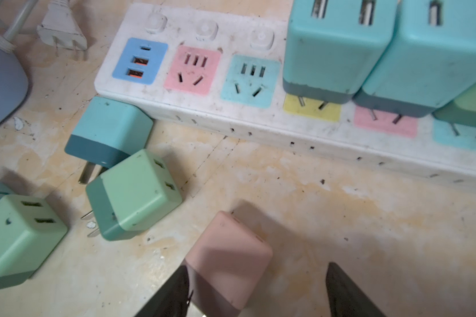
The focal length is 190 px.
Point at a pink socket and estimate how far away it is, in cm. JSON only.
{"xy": [192, 69], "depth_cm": 13.5}
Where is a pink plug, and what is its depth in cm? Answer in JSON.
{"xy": [228, 268], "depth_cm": 10.2}
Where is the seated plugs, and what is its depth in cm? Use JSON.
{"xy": [394, 53], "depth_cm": 8.2}
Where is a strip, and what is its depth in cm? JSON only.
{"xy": [245, 119], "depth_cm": 12.4}
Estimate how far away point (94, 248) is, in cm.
14.3
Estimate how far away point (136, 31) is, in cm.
14.8
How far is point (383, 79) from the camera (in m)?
0.09
